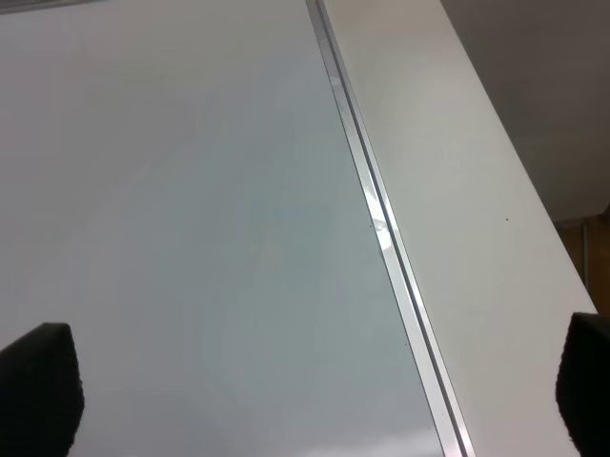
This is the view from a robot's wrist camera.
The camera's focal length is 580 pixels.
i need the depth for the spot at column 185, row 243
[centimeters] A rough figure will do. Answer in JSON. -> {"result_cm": 43}
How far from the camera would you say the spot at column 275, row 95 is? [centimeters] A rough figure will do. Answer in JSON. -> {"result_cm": 53}
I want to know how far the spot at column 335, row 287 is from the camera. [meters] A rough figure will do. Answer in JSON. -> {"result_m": 0.41}
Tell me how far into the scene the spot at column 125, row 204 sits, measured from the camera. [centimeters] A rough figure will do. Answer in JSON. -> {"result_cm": 45}
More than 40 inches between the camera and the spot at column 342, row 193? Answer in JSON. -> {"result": false}
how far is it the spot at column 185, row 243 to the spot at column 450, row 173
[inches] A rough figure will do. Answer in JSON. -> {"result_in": 9}
